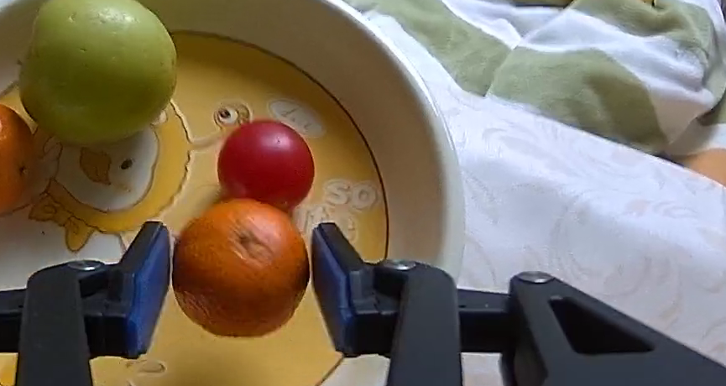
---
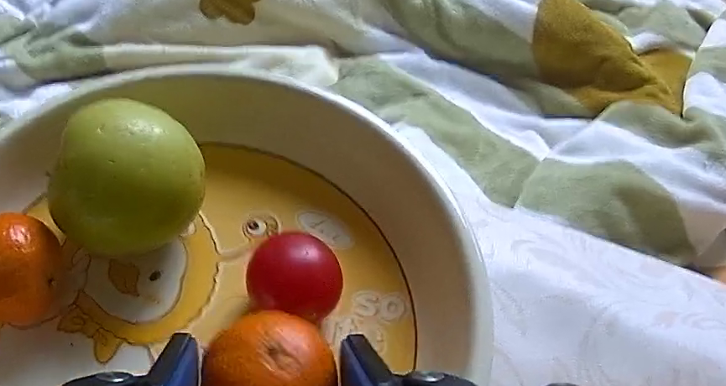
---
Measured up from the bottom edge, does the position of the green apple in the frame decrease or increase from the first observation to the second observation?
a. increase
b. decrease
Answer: b.
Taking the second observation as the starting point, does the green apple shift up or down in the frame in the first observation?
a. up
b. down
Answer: a.
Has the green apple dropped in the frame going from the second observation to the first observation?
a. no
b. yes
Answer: a.
